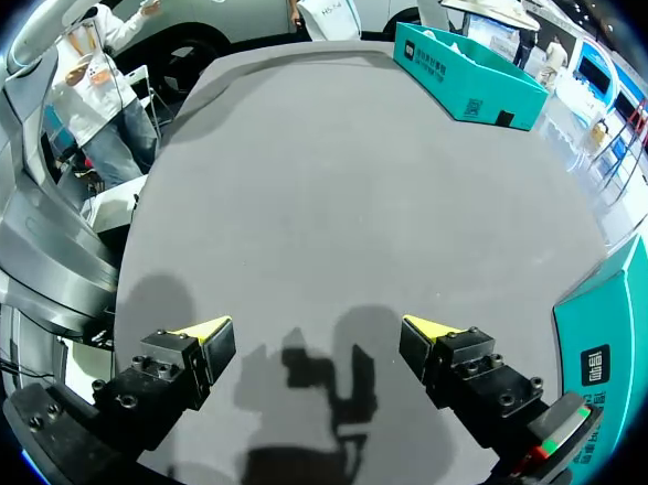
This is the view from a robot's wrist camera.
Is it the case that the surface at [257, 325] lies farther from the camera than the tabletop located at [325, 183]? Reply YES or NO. NO
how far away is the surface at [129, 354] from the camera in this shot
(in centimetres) The camera is 19.6 cm from the surface at [129, 354].
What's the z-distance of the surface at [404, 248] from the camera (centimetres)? Roughly 25.9 cm from the viewpoint.
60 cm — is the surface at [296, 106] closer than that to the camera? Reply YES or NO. YES
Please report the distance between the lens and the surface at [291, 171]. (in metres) The depth is 0.318 m.
